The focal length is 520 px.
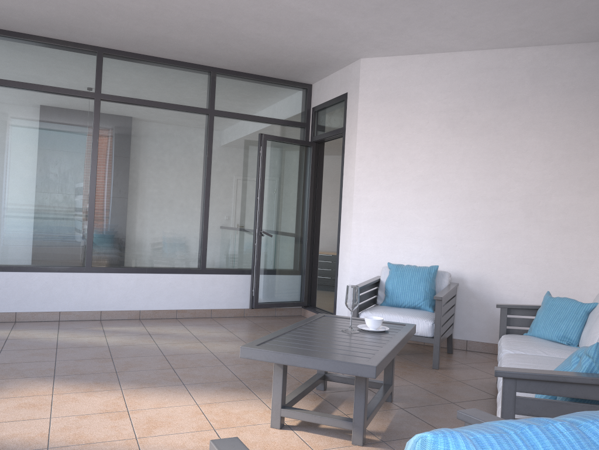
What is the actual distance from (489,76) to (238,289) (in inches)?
140

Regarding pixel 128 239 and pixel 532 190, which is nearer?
pixel 532 190

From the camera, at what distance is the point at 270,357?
2599mm

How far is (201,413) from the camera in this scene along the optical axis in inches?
117

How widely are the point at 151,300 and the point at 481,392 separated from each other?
11.8 ft

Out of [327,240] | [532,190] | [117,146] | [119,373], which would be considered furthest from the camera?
[327,240]

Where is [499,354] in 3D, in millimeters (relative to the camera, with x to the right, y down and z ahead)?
(1297, 835, 3358)

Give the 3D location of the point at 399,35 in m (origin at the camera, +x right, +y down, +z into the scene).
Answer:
(0.92, -1.73, 4.75)

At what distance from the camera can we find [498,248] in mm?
4916

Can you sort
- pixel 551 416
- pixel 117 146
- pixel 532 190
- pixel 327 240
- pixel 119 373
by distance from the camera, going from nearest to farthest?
1. pixel 551 416
2. pixel 119 373
3. pixel 532 190
4. pixel 117 146
5. pixel 327 240

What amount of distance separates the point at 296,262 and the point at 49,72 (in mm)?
3384

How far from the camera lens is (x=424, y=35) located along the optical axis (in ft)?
15.5

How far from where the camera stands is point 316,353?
2.62 metres

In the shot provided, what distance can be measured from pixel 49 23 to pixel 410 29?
3.38m

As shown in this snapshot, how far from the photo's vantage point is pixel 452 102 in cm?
510

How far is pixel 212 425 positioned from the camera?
2.82 m

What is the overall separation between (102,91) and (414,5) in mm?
3360

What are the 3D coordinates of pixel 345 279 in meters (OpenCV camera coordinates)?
(0.49, 0.58, 5.51)

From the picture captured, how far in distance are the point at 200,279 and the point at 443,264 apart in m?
2.70

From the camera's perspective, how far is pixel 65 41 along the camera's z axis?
5.38m

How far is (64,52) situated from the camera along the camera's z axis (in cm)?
539

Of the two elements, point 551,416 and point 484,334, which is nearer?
point 551,416

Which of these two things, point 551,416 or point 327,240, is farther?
point 327,240
